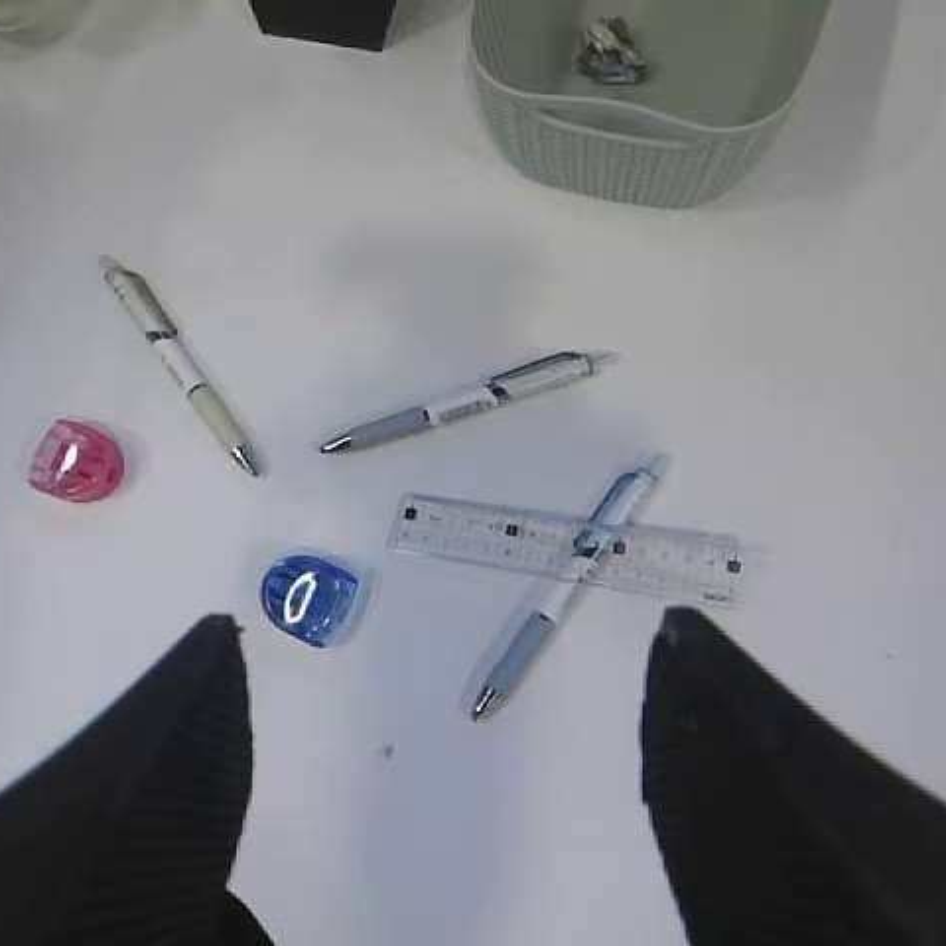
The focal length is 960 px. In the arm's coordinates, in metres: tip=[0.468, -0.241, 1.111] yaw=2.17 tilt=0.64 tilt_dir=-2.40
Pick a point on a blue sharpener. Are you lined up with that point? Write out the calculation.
Blue sharpener: at (312, 600)
Spot straight below the gripper: (503, 639)
Gap right in the image: about -0.086 m
Gap up in the image: about 0.018 m
Image right, in the arm's axes = (cos(yaw), sin(yaw)) = (cos(2.17), sin(2.17)) = (-0.564, 0.826)
Image up, in the arm's axes = (-sin(yaw), cos(yaw)) = (-0.826, -0.564)
Move = gap right * image right + gap up * image up = -0.086 * (-0.564, 0.826) + 0.018 * (-0.826, -0.564) = (0.034, -0.081) m
New position = tip + move = (0.468, -0.241) + (0.034, -0.081) = (0.502, -0.322) m
Length of the move = sqrt(0.034^2 + (-0.081)^2) = 0.088 m
Lined up (within 0.02 m)? 0.088 >= 0.02, so no
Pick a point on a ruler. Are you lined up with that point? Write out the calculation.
Ruler: at (566, 539)
Spot straight below the gripper: (503, 639)
Gap right in the image: about 0.030 m
Gap up in the image: about 0.046 m
Image right, in the arm's axes = (cos(yaw), sin(yaw)) = (cos(2.17), sin(2.17)) = (-0.564, 0.826)
Image up, in the arm's axes = (-sin(yaw), cos(yaw)) = (-0.826, -0.564)
Move = gap right * image right + gap up * image up = 0.030 * (-0.564, 0.826) + 0.046 * (-0.826, -0.564) = (-0.055, -0.001) m
New position = tip + move = (0.468, -0.241) + (-0.055, -0.001) = (0.413, -0.242) m
Length of the move = sqrt((-0.055)^2 + (-0.001)^2) = 0.055 m
Lined up (within 0.02 m)? 0.055 >= 0.02, so no
